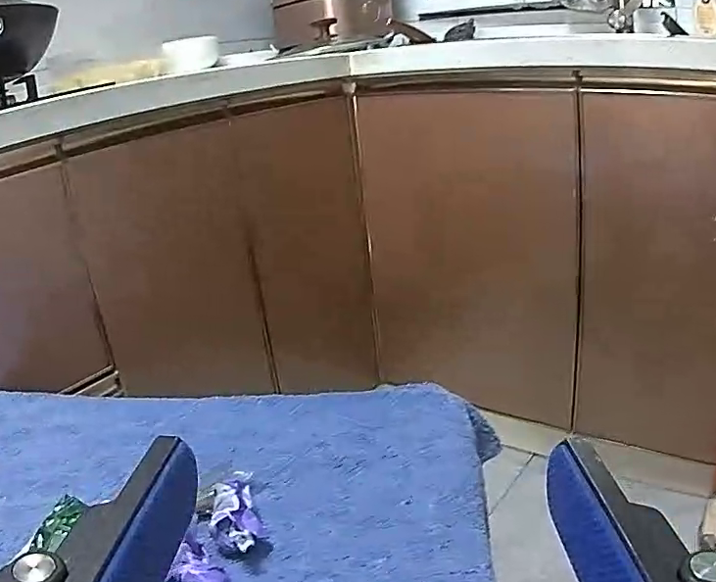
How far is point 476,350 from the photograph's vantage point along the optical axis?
46.01 inches

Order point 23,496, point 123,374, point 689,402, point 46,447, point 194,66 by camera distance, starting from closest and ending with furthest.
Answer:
1. point 23,496
2. point 46,447
3. point 123,374
4. point 689,402
5. point 194,66

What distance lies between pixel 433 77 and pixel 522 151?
8.18 inches

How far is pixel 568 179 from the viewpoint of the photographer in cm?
92.5

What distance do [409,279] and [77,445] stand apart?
0.775 meters

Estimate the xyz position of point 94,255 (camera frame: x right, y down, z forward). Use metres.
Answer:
(-0.360, -0.049, 0.770)

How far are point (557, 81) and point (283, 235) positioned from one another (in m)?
0.533

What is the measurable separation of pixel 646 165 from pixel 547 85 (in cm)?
20.3

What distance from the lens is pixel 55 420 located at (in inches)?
23.98

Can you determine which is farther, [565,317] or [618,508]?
[565,317]

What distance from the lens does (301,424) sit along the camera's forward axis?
0.568 meters

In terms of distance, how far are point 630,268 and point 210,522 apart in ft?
2.486

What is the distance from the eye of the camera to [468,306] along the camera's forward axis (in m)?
1.139

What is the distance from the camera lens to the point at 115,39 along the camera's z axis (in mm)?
1275

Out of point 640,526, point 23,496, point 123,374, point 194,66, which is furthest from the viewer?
point 194,66

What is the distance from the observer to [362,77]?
1097 millimetres

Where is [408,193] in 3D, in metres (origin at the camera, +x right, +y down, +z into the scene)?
(0.096, -0.184, 1.130)

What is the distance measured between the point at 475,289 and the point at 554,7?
745mm

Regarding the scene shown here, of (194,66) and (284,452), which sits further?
(194,66)

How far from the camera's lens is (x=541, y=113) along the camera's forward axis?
2.998 feet

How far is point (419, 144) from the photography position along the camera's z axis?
107.9 cm

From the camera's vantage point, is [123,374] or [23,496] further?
[123,374]

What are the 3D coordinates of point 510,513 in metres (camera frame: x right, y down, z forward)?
(0.280, 0.411, 1.036)
